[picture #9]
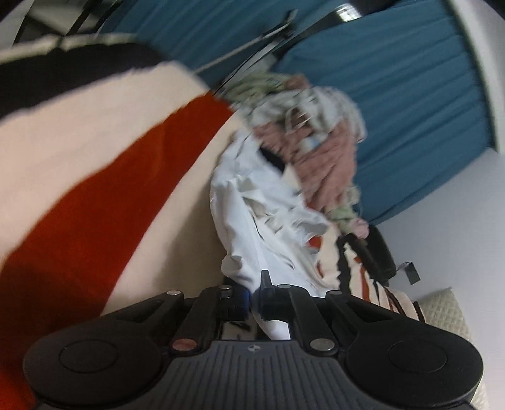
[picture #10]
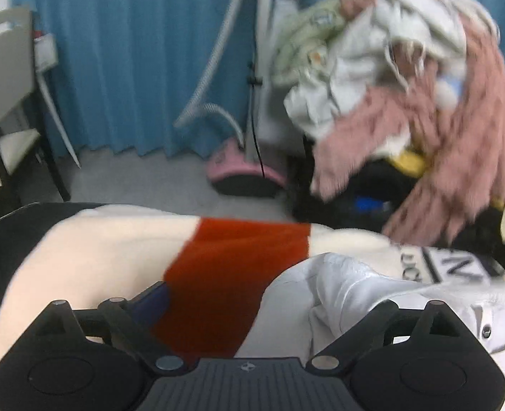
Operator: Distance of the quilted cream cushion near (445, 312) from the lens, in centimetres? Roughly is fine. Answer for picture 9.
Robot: approx. 107 centimetres
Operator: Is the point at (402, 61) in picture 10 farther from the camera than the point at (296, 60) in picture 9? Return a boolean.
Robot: false
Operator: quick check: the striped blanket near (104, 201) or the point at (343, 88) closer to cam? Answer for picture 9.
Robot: the striped blanket near (104, 201)
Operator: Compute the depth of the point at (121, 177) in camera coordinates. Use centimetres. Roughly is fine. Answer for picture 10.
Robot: approx. 114 centimetres
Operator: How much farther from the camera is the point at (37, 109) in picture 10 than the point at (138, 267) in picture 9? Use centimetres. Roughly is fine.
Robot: 55 centimetres
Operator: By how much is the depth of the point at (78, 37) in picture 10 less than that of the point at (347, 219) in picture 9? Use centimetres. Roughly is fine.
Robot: 61 centimetres
